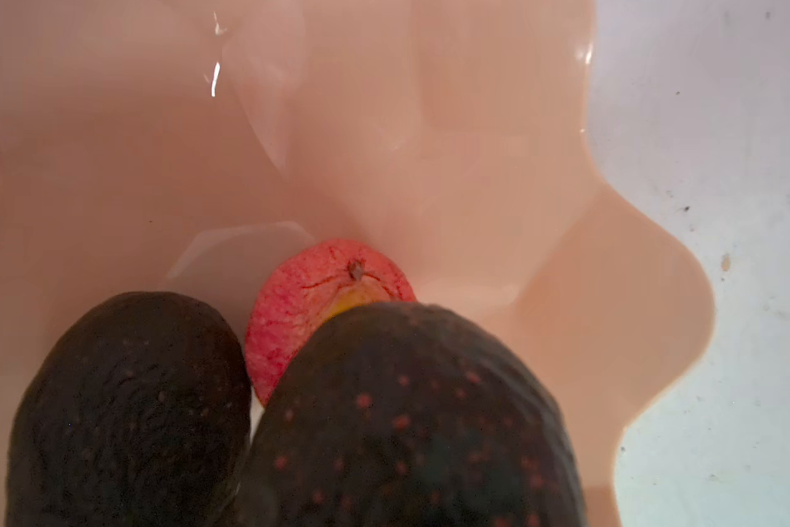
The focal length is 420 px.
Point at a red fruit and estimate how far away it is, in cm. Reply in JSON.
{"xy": [296, 312], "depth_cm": 11.5}
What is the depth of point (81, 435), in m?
0.10
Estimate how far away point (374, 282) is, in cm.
12.2
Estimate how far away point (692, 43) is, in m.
0.20
